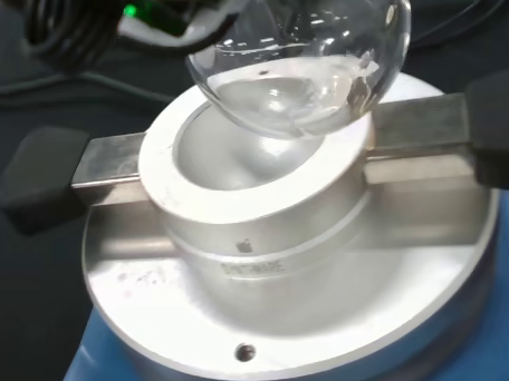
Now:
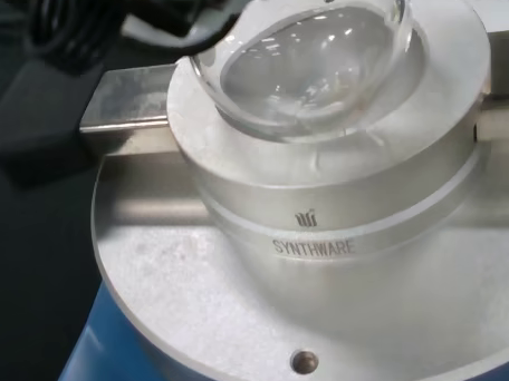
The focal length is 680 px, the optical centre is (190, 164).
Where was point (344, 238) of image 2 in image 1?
[273, 260]
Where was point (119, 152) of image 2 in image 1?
[103, 202]
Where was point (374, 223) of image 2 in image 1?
[294, 247]
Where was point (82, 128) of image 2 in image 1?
[73, 184]
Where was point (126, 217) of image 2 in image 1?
[110, 254]
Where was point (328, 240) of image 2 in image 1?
[262, 261]
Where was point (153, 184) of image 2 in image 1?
[131, 226]
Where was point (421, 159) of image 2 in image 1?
[323, 198]
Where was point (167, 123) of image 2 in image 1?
[139, 178]
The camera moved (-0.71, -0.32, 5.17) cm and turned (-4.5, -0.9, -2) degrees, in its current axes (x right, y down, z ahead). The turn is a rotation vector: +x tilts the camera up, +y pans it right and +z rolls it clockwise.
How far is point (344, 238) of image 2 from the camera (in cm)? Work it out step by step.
In image 1: (273, 260)
Lens distortion: small
Without the rotation = (273, 260) rotated by (4.5, 0.9, 2) degrees = (281, 209)
Parallax in x = 281 − 344 = -63 px
Pixels from centre = 281 − 190 = 91 px
Depth = (focal length × move right − pixels from centre × move ahead) / parallax = (680 × (-0.71) − 91 × 5.17) / (-63) = (-482.8 − 470.47) / (-63) = -953.27 / (-63) = 15.1 cm
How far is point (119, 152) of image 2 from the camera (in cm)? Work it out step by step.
In image 1: (103, 202)
Lens distortion: small
Without the rotation = (103, 202) rotated by (4.5, 0.9, 2) degrees = (114, 146)
Parallax in y = 146 − 152 = -6 px, too small to triangulate
Estimated depth ≈ 19.1 cm
